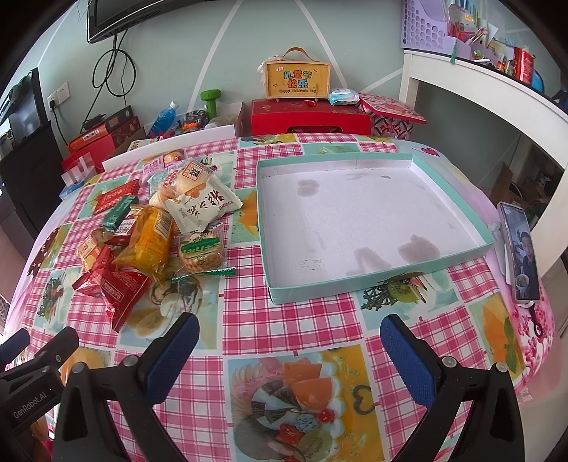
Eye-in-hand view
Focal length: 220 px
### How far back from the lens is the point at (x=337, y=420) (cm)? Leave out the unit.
13.0

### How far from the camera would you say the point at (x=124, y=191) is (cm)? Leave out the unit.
32.9

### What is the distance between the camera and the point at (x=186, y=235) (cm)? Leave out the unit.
23.2

